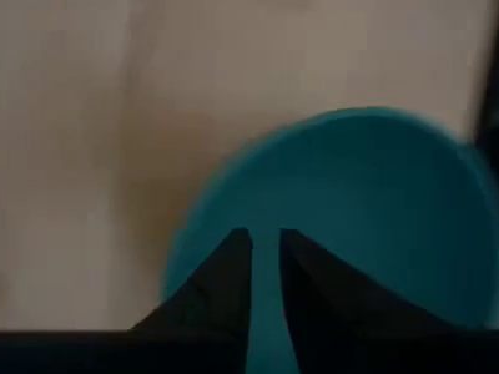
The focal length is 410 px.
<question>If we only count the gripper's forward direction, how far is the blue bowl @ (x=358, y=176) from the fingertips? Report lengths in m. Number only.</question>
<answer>0.082</answer>
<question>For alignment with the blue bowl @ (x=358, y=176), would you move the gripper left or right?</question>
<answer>right</answer>
